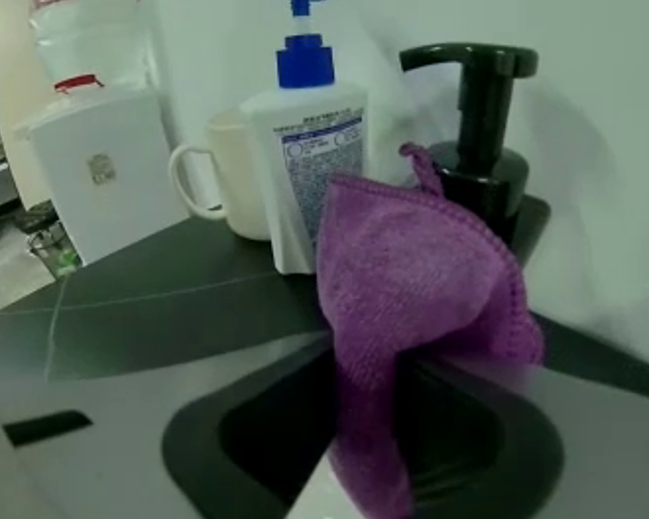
**Question:** What's the depth to pixel column 286, row 311? Measure in millimeters.
**Answer:** 180 millimeters

**Question:** please estimate depth for the blue pump located at column 303, row 63
Measure in millimeters.
**Answer:** 127 millimeters

**Question:** Measure the straight-line distance from pixel column 522, row 309 to the purple cloth located at column 410, row 286. Measure in millimeters.
**Answer:** 42 millimeters

